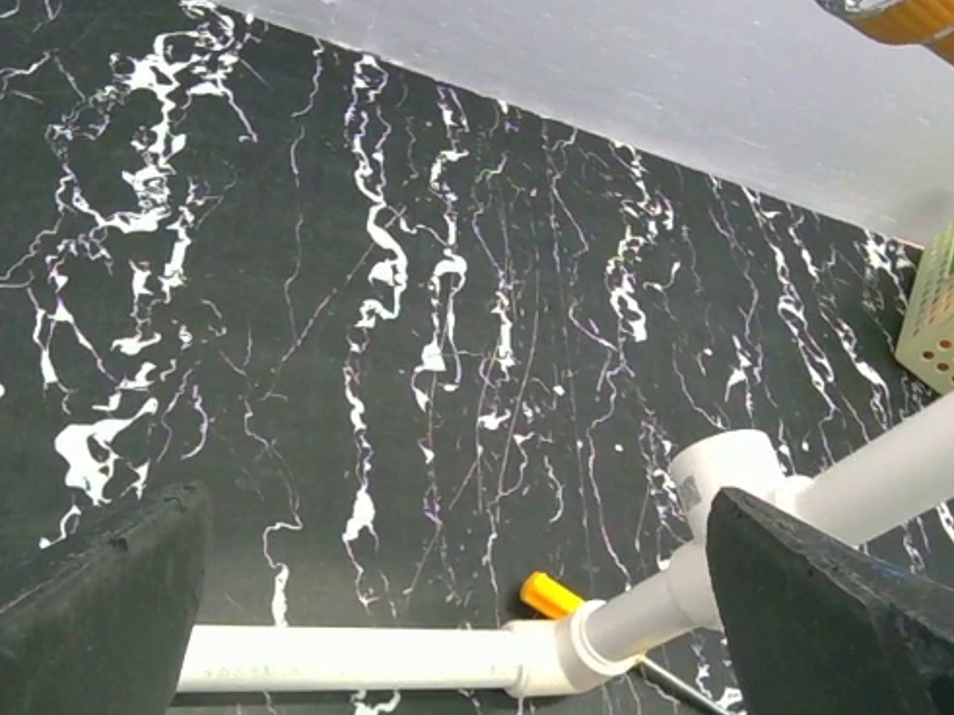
whats the distance gripper tips -> the screwdriver at [543, 593]
A. 413mm B. 267mm C. 173mm

B

